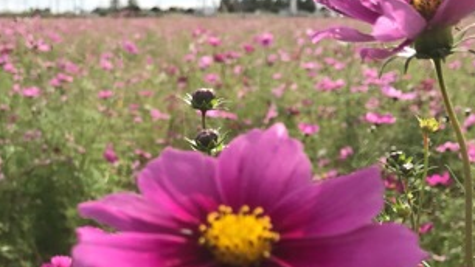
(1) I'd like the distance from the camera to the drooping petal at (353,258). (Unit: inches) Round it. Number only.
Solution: 9
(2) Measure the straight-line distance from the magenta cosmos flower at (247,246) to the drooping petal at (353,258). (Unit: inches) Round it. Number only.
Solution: 1
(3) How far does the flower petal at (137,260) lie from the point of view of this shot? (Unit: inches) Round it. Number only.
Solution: 10
